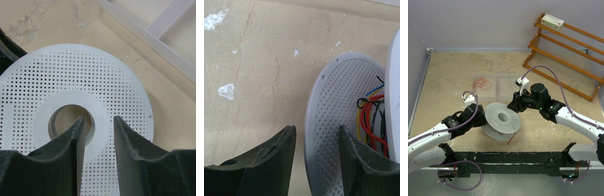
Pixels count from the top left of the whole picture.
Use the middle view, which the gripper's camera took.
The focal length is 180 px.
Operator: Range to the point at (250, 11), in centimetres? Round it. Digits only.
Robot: 19
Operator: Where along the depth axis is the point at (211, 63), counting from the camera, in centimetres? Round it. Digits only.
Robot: 19
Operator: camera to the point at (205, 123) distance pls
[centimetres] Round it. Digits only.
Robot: 20
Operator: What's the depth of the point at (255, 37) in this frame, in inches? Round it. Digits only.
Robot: 8
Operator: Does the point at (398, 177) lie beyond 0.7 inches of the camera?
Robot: yes
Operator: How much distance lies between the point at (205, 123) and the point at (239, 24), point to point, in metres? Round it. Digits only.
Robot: 0.11
